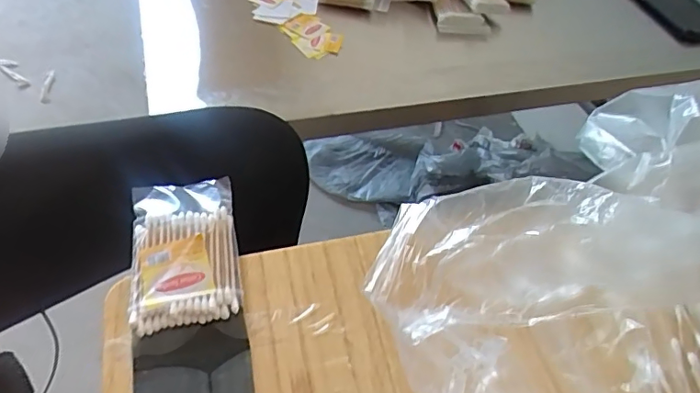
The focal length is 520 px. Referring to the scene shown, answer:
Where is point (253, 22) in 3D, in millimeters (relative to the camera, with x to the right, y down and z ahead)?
(-118, -212, 633)

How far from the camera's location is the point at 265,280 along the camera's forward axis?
1.076ft

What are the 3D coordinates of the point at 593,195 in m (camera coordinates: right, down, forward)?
(0.099, -0.001, 0.210)

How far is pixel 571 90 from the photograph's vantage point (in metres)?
0.609

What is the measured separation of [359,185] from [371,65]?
507 millimetres

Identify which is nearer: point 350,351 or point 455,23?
point 350,351

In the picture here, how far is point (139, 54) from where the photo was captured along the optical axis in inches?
49.66

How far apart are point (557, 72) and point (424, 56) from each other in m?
0.151

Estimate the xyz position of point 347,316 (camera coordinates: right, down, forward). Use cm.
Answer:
(-0.1, 7.3, 31.7)

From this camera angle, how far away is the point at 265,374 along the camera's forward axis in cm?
28.7

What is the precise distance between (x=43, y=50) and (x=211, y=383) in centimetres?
141.4

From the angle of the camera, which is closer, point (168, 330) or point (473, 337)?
point (473, 337)

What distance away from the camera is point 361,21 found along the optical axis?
0.645 meters

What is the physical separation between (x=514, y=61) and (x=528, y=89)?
0.138 feet

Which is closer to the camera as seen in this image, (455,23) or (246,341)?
(246,341)

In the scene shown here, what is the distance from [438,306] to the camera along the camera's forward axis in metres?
0.212

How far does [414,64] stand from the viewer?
584 mm

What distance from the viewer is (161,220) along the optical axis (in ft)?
1.111

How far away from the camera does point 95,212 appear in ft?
1.592

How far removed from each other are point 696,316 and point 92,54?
1387 millimetres

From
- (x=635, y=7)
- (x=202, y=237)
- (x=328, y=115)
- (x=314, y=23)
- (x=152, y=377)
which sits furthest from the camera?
(x=635, y=7)

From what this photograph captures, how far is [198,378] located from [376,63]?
0.406 metres

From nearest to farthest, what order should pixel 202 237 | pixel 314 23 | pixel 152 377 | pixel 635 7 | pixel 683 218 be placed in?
pixel 683 218, pixel 152 377, pixel 202 237, pixel 314 23, pixel 635 7
